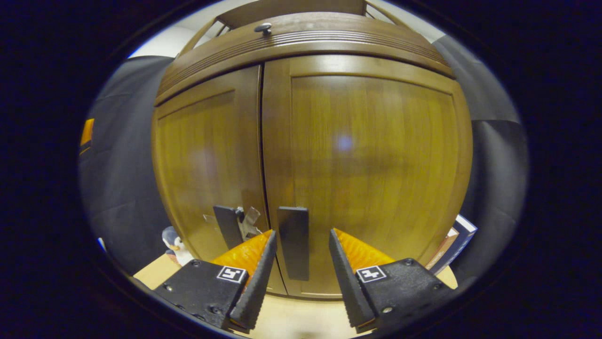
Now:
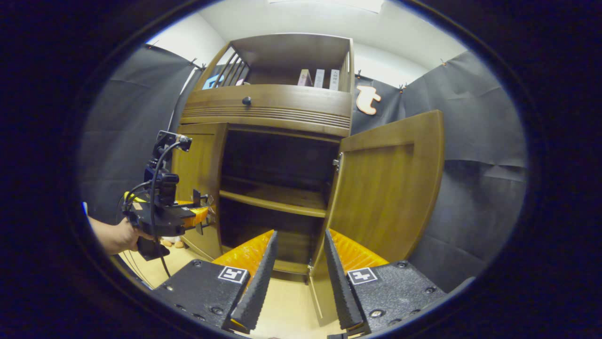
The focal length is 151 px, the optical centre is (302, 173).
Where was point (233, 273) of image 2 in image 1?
on the gripper
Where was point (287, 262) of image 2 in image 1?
hidden
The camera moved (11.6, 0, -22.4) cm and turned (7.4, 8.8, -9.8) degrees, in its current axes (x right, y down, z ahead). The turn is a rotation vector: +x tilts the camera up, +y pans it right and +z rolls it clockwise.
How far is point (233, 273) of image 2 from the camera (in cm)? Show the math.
Same point in image 1: it moves with the camera, so can't triangulate
Depth by eye ≈ 6.1 cm
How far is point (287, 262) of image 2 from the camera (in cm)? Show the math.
Same point in image 1: hidden, so can't triangulate
Depth by eye ≈ 51.8 cm
